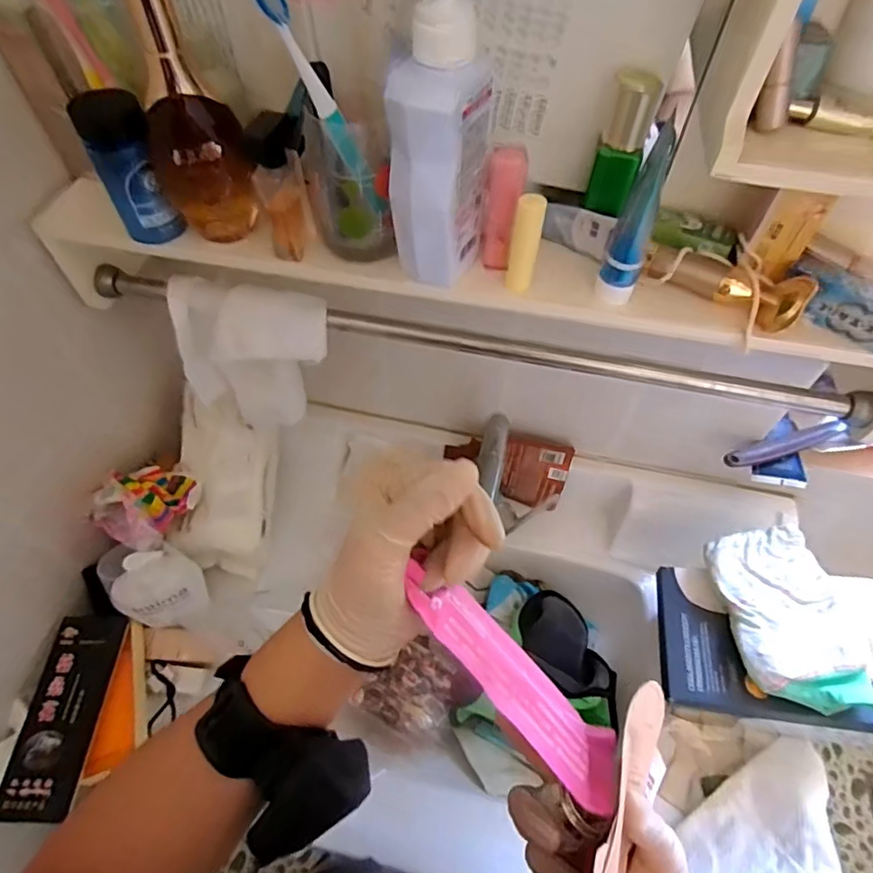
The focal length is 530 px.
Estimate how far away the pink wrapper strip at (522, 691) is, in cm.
27.6
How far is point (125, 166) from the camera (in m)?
0.386
